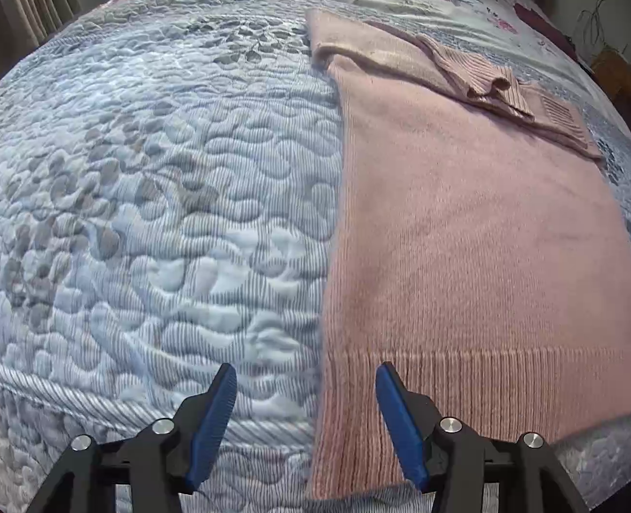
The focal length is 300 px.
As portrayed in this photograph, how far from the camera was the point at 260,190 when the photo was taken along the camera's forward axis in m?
0.18

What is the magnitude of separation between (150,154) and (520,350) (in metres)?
0.29

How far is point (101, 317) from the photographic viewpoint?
0.13 meters

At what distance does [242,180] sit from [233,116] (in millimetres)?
69

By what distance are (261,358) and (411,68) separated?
0.36 meters

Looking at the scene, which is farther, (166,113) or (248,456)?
(166,113)

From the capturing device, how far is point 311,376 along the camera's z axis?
0.15 m

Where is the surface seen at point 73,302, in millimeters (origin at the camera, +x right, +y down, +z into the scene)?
(-144, 22, 132)

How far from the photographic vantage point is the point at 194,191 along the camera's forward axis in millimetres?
172

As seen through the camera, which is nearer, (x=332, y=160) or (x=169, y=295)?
(x=169, y=295)

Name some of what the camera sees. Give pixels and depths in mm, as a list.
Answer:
- pink knit sweater (476, 252): 188 mm
- quilted bedspread (136, 203): 163 mm

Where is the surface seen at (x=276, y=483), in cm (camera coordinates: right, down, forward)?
(-2.0, 11.8, 12.2)

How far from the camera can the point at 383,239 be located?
6.92 inches

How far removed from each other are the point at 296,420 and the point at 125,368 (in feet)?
0.31

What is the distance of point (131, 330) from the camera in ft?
0.44

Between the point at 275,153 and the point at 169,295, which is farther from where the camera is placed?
the point at 275,153

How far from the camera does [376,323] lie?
0.501ft

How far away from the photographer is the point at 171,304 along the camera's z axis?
0.466 feet
